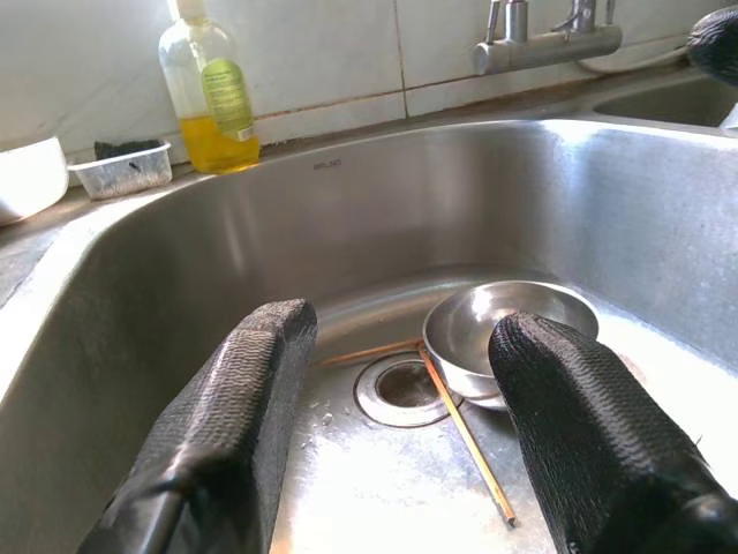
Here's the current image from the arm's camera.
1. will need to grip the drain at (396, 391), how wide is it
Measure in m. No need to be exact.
0.07 meters or so.
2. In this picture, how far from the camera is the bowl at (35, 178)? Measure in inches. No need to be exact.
It's about 14 inches away.
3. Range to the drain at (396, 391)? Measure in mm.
Maybe 438 millimeters.
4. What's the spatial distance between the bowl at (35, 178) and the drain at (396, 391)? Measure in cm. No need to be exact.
roughly 35 centimeters
